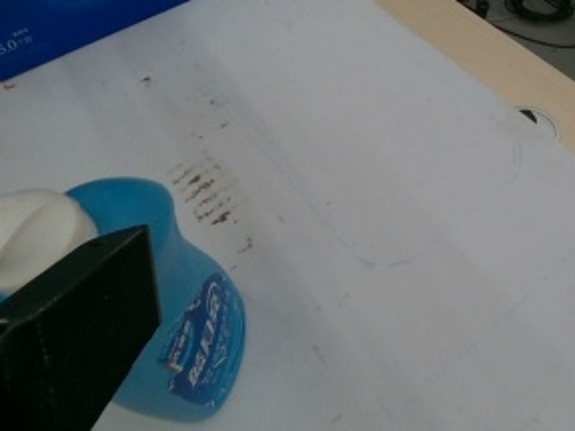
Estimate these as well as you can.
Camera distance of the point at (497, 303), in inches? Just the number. 11.3
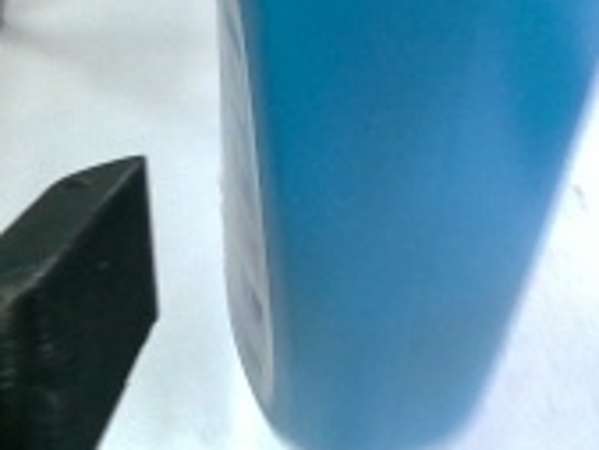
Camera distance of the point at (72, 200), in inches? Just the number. 3.6
